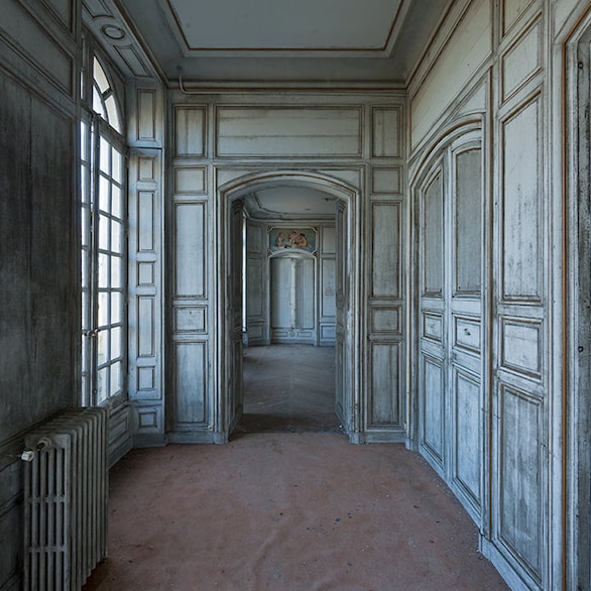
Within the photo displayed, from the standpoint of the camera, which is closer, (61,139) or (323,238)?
(61,139)

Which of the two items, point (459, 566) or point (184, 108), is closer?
point (459, 566)

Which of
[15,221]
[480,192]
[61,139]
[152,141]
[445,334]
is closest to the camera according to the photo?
[15,221]

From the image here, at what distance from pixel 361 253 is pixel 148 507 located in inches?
108

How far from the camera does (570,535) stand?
1.60m

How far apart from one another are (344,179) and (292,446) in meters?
2.63

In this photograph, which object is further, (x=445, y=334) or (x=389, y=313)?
(x=389, y=313)

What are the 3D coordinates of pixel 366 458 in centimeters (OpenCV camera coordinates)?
(63, 144, 351)

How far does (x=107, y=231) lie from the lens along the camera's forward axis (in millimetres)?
3345

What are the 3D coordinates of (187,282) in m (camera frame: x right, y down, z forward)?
(-1.06, -0.12, 3.88)

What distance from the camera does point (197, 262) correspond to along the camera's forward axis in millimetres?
3870

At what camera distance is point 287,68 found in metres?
3.71

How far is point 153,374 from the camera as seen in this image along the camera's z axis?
12.3 ft

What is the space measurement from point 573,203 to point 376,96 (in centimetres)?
279

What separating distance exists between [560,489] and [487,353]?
77 centimetres

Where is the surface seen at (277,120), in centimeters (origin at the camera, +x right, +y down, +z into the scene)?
(-17, -172, 390)

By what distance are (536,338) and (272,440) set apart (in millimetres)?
2737

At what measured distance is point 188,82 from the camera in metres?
3.84

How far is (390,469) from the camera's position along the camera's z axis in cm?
329

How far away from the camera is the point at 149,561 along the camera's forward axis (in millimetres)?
2182

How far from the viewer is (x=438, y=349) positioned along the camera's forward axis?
10.6 feet

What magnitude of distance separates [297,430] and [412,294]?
1834 mm

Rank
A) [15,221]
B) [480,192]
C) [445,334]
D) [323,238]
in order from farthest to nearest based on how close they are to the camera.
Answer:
[323,238] > [445,334] > [480,192] > [15,221]
